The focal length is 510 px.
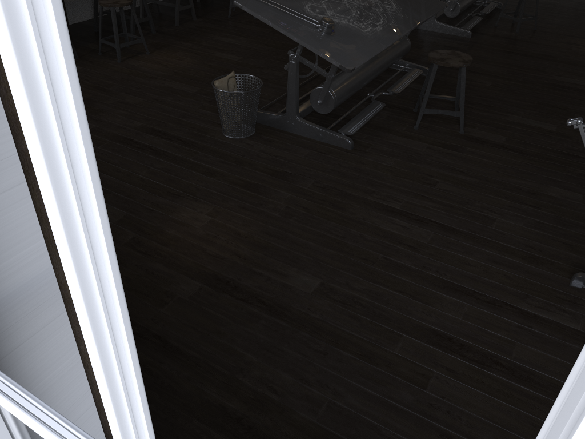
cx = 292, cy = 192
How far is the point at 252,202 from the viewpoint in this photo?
295 centimetres

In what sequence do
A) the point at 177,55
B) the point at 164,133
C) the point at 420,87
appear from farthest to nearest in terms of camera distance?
the point at 177,55, the point at 420,87, the point at 164,133

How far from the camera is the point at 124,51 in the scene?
202 inches

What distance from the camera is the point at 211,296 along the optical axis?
2.31 meters

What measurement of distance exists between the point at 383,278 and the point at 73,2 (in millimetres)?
5179

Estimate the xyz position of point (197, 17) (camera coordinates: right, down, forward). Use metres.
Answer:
(-1.18, -2.18, 6.28)

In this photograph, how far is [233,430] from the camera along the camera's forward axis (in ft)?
5.84

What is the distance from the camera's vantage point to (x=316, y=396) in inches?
74.8

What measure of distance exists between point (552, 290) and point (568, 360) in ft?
1.40

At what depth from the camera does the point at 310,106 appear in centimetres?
380

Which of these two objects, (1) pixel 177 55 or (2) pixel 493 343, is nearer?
(2) pixel 493 343

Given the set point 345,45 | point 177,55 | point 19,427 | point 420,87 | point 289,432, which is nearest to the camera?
point 19,427

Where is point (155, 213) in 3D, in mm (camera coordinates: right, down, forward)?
(-767, 115, 2835)

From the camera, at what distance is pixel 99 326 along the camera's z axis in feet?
1.11

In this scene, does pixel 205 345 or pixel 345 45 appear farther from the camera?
pixel 345 45

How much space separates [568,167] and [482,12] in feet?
12.9

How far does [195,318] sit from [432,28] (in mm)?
5038

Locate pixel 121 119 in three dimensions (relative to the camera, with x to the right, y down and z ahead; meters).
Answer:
(-1.29, -0.55, 3.82)

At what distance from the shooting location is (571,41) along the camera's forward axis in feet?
19.3

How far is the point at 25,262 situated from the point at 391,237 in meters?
2.19

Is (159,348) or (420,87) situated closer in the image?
(159,348)

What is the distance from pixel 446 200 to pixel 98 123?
2537mm

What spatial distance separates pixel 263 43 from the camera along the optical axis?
5.47 m
